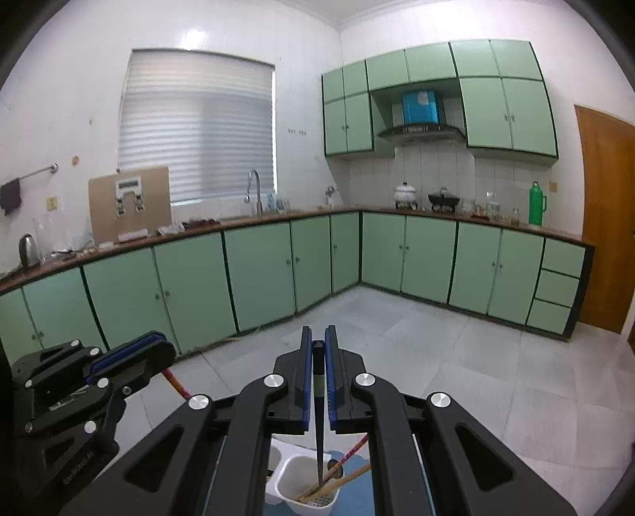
What's the distance to the surface at (377, 196) from the camera position?

270.7 cm

How far is the surface at (508, 377) from where the picture was taken?

99.1 cm

depth from camera for the surface at (214, 434)

6.1 cm

